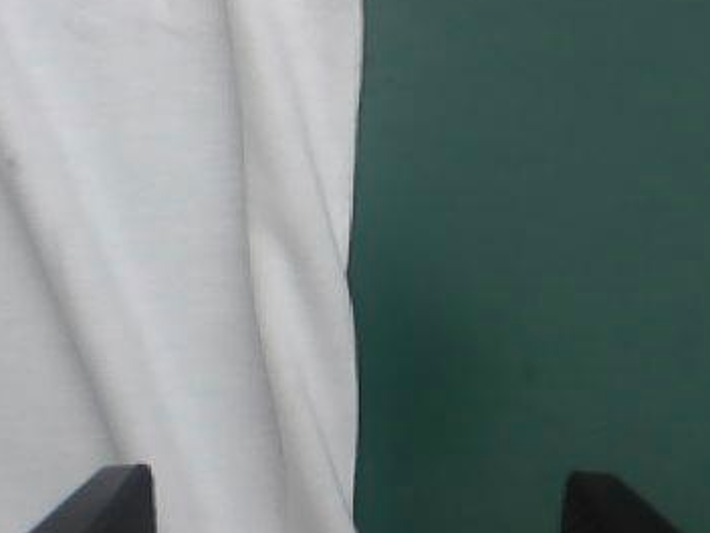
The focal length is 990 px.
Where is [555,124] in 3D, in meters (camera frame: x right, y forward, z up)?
(0.059, 0.297, 0.042)

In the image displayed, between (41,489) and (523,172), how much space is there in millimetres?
171

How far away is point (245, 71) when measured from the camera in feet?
0.959

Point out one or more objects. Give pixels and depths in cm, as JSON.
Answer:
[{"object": "T-shirt", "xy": [9, 204], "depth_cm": 29.7}]

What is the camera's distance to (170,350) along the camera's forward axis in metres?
0.294

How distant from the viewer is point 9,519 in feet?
0.967

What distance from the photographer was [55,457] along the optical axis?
295mm

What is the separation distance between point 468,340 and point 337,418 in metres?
0.045

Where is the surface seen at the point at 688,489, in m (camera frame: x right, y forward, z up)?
(0.098, 0.295, -0.066)

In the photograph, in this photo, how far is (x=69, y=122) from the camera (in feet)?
0.974

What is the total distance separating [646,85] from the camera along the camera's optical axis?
29.7 centimetres

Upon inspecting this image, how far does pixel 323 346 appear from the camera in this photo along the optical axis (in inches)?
11.52

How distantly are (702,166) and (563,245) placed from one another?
0.153 ft

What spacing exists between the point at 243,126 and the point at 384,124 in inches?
1.65

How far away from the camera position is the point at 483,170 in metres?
0.297
